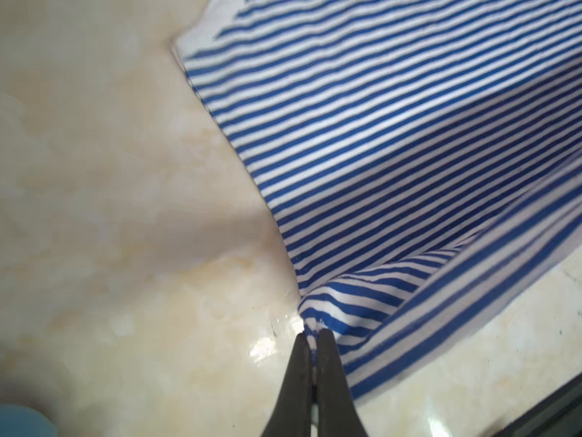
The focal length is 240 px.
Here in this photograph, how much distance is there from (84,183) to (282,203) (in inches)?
5.09

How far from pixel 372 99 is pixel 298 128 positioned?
0.213 ft

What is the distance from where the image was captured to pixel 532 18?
20.7cm

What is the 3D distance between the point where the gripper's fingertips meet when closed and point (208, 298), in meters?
0.106

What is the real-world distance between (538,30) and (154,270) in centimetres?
38.6

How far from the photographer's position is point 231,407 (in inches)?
7.17

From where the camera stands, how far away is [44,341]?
0.547 feet

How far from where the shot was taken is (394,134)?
0.627ft

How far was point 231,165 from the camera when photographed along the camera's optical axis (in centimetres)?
18.1

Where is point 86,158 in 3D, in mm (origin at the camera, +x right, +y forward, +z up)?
(-133, 169, 37)

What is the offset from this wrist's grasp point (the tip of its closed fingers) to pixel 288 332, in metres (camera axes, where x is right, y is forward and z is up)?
(-0.008, 0.092, -0.032)

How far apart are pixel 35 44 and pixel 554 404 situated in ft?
1.642

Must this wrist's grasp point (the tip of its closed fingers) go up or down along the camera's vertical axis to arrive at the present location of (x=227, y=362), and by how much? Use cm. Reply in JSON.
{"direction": "down", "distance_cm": 4.8}

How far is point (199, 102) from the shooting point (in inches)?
7.01

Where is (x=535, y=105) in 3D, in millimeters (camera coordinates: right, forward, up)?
(228, 206, 98)

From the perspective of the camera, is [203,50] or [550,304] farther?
[550,304]

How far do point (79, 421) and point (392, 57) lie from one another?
0.326m

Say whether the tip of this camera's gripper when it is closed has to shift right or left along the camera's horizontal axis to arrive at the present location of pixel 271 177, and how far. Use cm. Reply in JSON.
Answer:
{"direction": "left", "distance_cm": 2.0}

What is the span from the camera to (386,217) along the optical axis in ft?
0.618

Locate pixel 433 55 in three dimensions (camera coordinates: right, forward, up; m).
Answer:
(0.122, 0.195, 0.129)

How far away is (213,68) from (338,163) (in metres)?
0.111

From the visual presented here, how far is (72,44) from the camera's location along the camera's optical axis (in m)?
0.168

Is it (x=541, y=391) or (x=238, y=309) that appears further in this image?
(x=541, y=391)

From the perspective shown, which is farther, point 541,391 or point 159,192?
point 541,391

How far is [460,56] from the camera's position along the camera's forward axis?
0.648 feet
